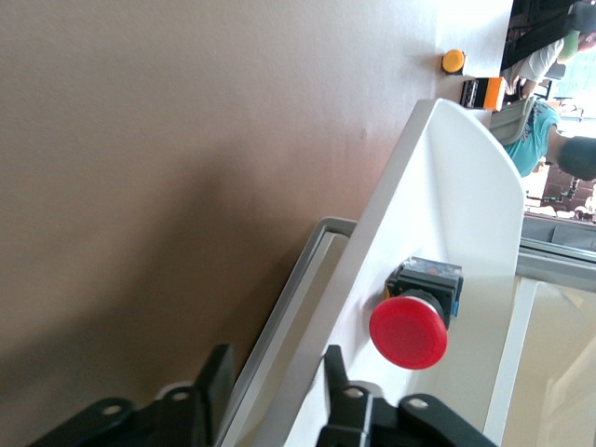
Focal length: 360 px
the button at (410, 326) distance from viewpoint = 190 mm
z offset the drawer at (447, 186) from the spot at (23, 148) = 115 mm
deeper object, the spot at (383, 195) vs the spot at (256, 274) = the spot at (256, 274)
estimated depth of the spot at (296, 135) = 356 mm
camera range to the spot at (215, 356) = 147 mm
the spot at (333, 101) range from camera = 400 mm
